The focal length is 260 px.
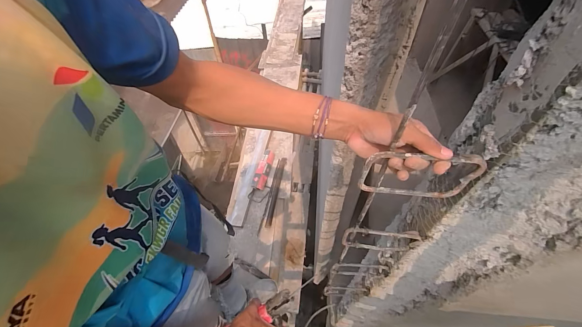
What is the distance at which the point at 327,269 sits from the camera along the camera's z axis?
2.04 m

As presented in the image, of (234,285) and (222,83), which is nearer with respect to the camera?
(222,83)

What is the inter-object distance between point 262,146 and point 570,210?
1649 mm

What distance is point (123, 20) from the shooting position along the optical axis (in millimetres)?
229

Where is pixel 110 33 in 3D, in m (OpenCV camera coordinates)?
(-0.152, -0.110, 0.222)

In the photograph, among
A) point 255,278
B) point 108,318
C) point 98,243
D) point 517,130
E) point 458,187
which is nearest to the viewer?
point 98,243

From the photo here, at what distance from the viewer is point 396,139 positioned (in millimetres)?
310

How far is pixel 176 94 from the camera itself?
1.149 feet

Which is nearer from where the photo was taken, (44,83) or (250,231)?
(44,83)

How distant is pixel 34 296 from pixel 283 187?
141.9cm

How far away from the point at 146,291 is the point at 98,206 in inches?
8.21

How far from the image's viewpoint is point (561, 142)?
0.28m

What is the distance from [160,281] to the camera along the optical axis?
404mm

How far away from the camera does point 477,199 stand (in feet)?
1.29

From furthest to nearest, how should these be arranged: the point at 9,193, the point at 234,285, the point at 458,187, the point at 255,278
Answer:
the point at 255,278
the point at 234,285
the point at 458,187
the point at 9,193

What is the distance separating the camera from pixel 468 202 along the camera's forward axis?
402 mm

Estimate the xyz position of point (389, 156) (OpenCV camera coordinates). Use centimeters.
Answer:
(12.0, -0.9, 32.4)

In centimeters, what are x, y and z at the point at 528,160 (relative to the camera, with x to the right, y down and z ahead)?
(27.4, -0.4, 30.4)

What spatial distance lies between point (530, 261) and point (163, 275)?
61.0 cm

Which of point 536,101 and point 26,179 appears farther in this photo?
point 536,101

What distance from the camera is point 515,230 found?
0.41m

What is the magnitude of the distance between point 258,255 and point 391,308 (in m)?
0.66

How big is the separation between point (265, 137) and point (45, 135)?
5.681 feet
